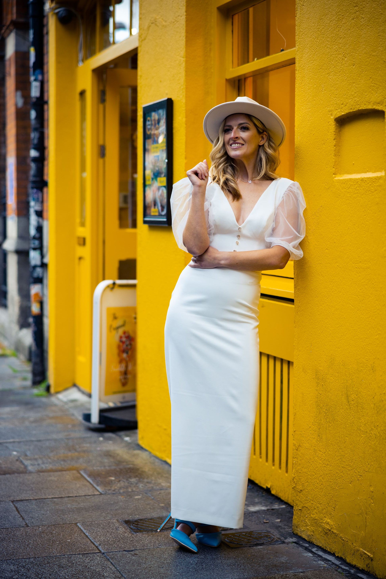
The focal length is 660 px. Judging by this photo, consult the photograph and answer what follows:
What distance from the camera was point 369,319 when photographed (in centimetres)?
288

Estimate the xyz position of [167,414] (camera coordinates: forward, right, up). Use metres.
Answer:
(4.66, -0.18, -0.87)

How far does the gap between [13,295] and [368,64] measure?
7546mm

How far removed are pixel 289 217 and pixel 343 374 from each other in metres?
0.78

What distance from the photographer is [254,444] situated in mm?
4250

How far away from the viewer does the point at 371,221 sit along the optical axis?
9.37 ft

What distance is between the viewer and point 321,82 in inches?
124

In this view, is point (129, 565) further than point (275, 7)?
No

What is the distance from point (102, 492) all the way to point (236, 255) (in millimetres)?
1869

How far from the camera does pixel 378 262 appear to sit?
2.82 meters

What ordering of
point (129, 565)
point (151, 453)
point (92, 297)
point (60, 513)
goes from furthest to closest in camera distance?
point (92, 297) → point (151, 453) → point (60, 513) → point (129, 565)

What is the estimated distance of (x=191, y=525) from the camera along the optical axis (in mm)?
3271

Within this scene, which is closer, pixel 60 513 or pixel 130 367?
pixel 60 513

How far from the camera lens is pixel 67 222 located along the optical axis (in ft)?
22.6

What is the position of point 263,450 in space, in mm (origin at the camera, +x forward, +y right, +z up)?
(4148, 438, -1004)

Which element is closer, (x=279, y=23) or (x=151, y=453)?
(x=279, y=23)

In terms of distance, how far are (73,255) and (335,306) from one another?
431 centimetres

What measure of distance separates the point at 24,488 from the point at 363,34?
126 inches

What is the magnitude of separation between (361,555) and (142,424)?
2.36m

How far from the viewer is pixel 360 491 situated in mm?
2959

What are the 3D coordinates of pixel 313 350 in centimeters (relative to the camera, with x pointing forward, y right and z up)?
(325, 59, -30)

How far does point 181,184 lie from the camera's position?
10.9ft

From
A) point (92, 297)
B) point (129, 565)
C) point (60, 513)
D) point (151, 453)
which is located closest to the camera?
point (129, 565)
